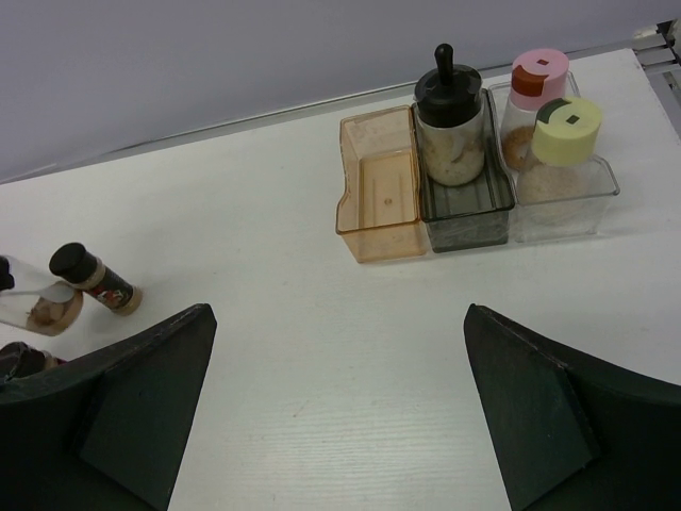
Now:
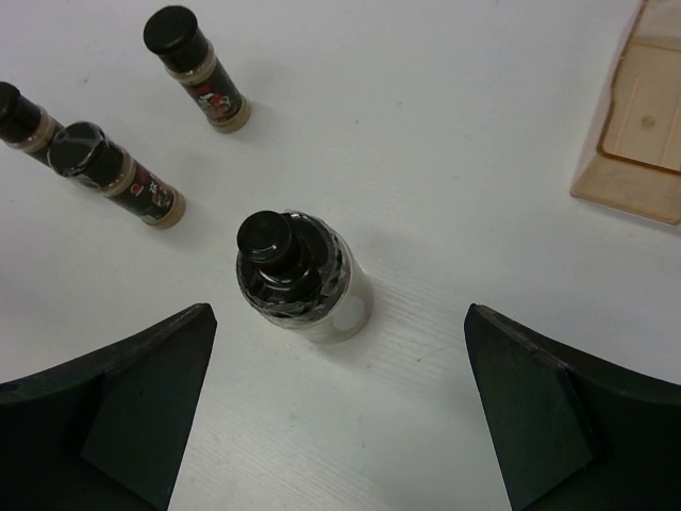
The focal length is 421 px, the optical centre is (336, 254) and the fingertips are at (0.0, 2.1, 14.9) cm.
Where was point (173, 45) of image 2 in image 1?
[71, 267]
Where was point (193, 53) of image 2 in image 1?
[86, 268]
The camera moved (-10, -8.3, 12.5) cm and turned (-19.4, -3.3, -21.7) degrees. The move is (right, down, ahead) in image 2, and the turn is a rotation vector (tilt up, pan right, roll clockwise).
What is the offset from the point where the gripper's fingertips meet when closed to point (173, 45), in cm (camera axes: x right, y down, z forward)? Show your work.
Same point in image 1: (71, 267)
Lens distortion: too large to triangulate
Depth ≈ 28.7 cm
Right of the camera ≈ -11.2 cm
Down from the camera ≈ -14.4 cm
From the fingertips = (right, down, depth) - fingertips = (-11.2, -14.4, 28.7) - (0.0, 2.1, 14.9) = (-11.2, -16.5, 13.8) cm
Between the fingers? no
